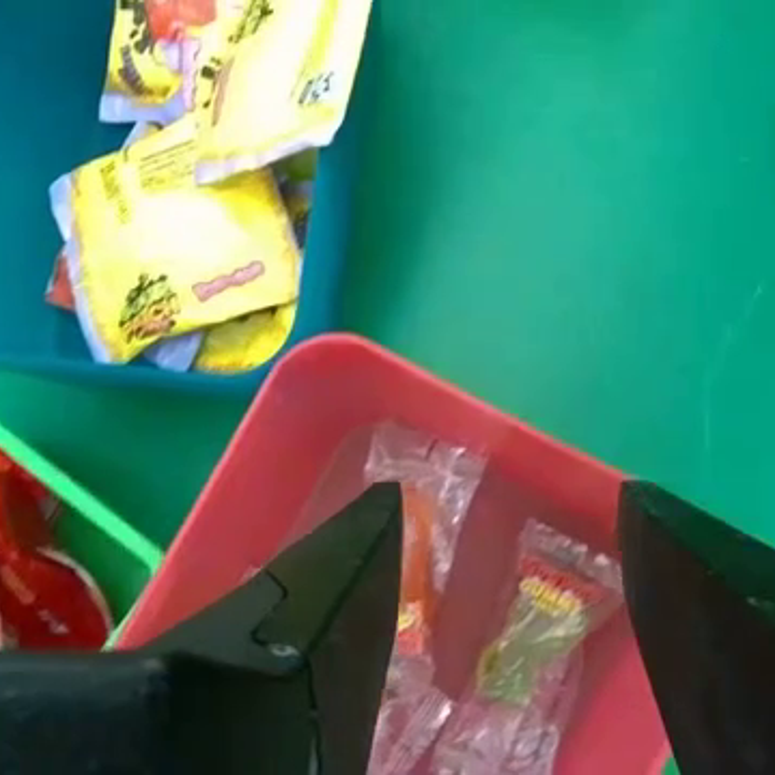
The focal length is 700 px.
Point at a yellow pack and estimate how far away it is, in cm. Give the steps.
Position in the image: (184, 257)
Opposite edges: (70, 272), (278, 197)
Size in the image = √((278 − 70)² + (272 − 197)²) = 221 px
Actual size ≈ 7.8 cm
Depth = focal length × actual size ÷ size in the image = 700 × 7.8 ÷ 221 = 24.7 cm
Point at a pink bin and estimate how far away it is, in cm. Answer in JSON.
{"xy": [341, 386], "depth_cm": 20.1}
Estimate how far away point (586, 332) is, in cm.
24.5
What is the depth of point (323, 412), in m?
0.210
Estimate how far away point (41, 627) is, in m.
0.208
